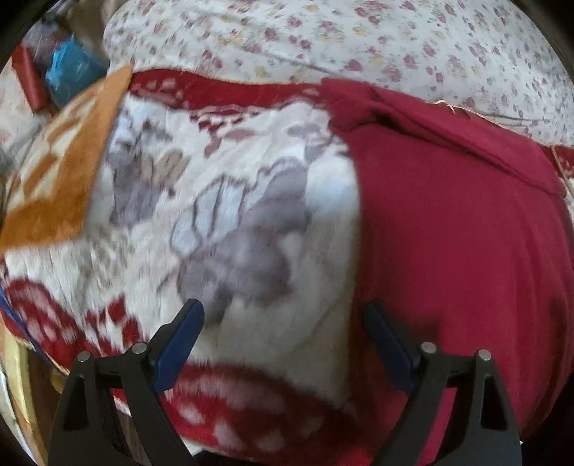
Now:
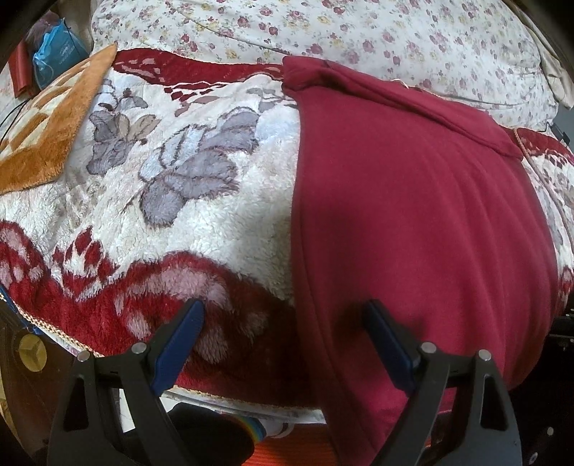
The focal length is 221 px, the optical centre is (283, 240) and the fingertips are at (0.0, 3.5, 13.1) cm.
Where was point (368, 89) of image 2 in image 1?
[425, 129]
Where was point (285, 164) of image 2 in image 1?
[346, 254]
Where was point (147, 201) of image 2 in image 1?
[185, 287]
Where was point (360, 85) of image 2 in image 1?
[416, 125]
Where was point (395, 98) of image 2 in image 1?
[453, 139]
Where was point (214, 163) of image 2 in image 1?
[263, 252]
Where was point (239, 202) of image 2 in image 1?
[297, 310]
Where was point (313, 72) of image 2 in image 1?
[366, 109]
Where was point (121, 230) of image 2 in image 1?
[160, 315]
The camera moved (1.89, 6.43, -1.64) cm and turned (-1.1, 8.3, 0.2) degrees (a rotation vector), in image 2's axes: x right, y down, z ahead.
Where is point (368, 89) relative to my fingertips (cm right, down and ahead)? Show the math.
Match in image 1: (425, 129)
Lens distortion: too large to triangulate
Depth by eye ≈ 20.9 cm
Right of the camera ≈ 10.4 cm
Down from the camera ≈ -18.5 cm
Offset = (right, down, depth) − fingertips = (10.4, -18.5, 20.9) − (0.0, 3.5, 13.1) = (10.4, -22.0, 7.8) cm
Between the fingers? no
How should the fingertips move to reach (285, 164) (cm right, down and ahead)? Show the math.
Match in image 1: (346, 254)
Lens distortion: small
Corrected for the turn = (346, 254) rotated by (1.1, -8.3, -0.2) degrees = (313, 249)
Shift in y = 249 − 164 = 85 px
Pixels from centre = 249 − 240 = 9 px
Depth = (focal length × move down − pixels from centre × move ahead) ÷ shift = (221 × 6.43 − 9 × (-1.64)) ÷ 85 = (1421.03 − (-14.76)) ÷ 85 = 1435.79 ÷ 85 = 16.9 cm
Right of the camera ≈ 0.2 cm
Down from the camera ≈ -6.0 cm
Offset = (right, down, depth) − fingertips = (0.2, -6.0, 16.9) − (0.0, 3.5, 13.1) = (0.2, -9.5, 3.8) cm
Between the fingers? no
